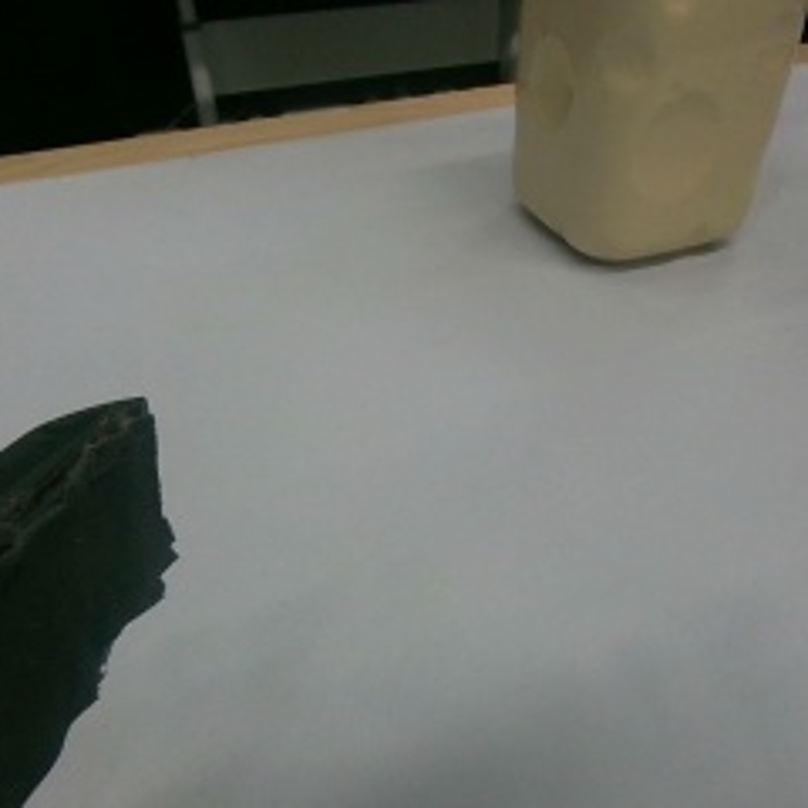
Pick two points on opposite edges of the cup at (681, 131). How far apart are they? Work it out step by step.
Real span ≈ 9.8 cm
Edges: (516, 131), (772, 131)
Span in the image = 772 − 516 = 256 px
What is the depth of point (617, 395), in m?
0.233
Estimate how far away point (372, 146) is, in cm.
39.4
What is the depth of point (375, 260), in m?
0.298
